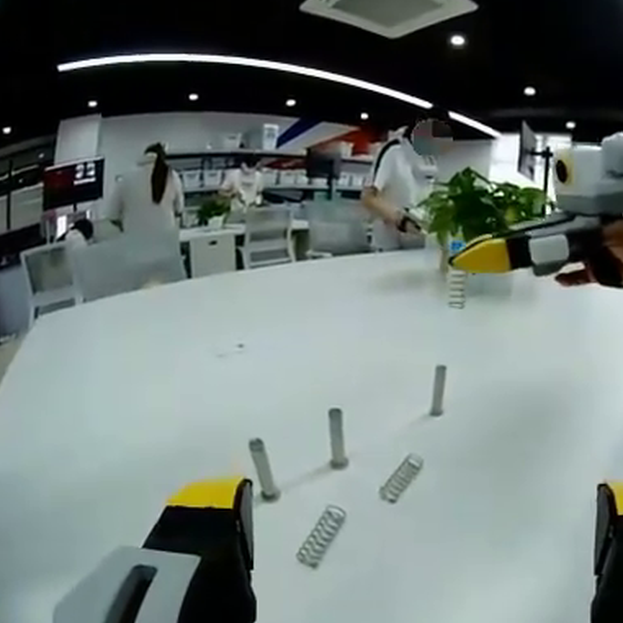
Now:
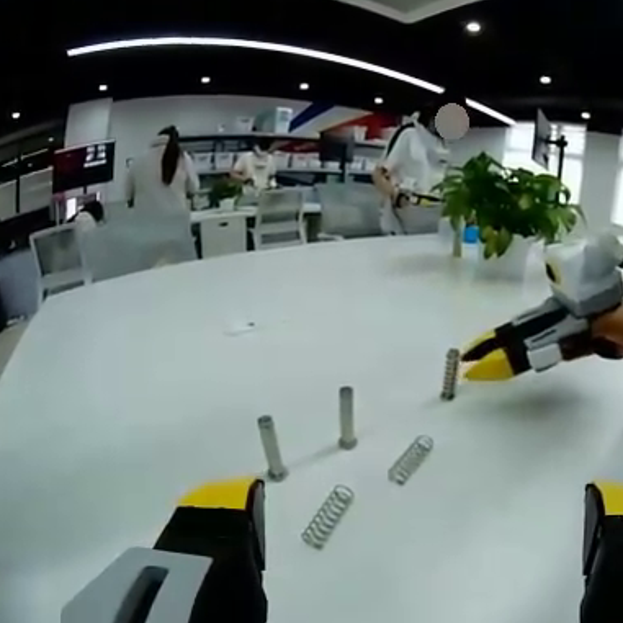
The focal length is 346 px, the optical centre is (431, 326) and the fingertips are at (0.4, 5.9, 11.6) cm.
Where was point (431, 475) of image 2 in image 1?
[423, 493]
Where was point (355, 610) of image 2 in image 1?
out of view
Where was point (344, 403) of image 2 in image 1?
[333, 423]
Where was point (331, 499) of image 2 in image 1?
[324, 519]
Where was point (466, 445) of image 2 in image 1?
[458, 462]
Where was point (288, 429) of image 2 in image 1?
[279, 451]
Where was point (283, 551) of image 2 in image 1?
[279, 570]
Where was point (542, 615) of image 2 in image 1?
out of view
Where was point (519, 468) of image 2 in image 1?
[512, 484]
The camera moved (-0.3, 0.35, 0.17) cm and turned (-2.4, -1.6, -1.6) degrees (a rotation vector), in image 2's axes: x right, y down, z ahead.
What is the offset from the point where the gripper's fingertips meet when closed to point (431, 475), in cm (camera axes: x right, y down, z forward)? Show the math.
Same point in image 1: (423, 493)
Lens distortion: too large to triangulate
Depth by eye ≈ 26.7 cm
Right of the camera ≈ 0.0 cm
Down from the camera ≈ 12.2 cm
From the fingertips = (right, down, depth) - fingertips = (0.0, 12.2, 26.7) - (0.4, 5.9, 11.6) = (-0.4, 6.3, 15.1) cm
Between the fingers? no
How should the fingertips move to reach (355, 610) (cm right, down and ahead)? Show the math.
Same point in image 1: out of view, so can't triangulate
Depth by eye ≈ 14.8 cm
Right of the camera ≈ -4.4 cm
Down from the camera ≈ 16.6 cm
From the fingertips = (right, down, depth) - fingertips = (-4.4, 16.6, 14.8) - (0.4, 5.9, 11.6) = (-4.8, 10.7, 3.2) cm
Between the fingers? no
